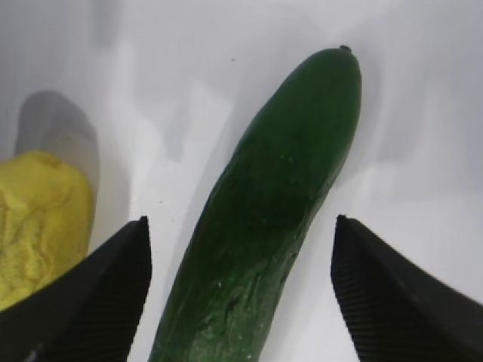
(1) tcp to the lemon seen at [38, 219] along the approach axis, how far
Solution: 1.8 cm
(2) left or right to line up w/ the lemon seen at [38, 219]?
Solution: Left
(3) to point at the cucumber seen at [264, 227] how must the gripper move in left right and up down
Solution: 0.8 cm right, 0.7 cm up
